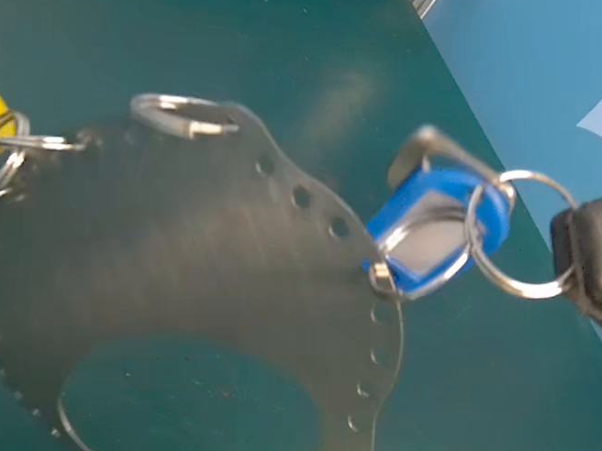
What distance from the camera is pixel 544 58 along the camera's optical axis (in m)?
0.737

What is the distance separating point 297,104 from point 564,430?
0.345m

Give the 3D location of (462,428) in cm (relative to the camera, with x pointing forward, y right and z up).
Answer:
(43.0, 12.0, -14.2)

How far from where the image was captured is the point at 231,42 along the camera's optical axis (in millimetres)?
539

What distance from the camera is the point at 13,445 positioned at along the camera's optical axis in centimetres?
27.0

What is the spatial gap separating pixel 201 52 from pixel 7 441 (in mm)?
317

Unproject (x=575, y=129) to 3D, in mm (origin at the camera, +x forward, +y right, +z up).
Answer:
(709, 313, 95)

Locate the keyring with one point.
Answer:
(189, 125)

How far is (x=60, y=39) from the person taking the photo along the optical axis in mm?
434

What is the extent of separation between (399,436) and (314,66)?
0.329 m

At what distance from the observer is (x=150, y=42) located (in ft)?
1.580

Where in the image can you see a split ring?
[518, 234]

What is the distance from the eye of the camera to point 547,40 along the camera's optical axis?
0.734 metres

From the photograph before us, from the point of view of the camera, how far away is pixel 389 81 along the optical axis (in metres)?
0.663

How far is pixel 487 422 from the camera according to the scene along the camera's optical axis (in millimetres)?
448
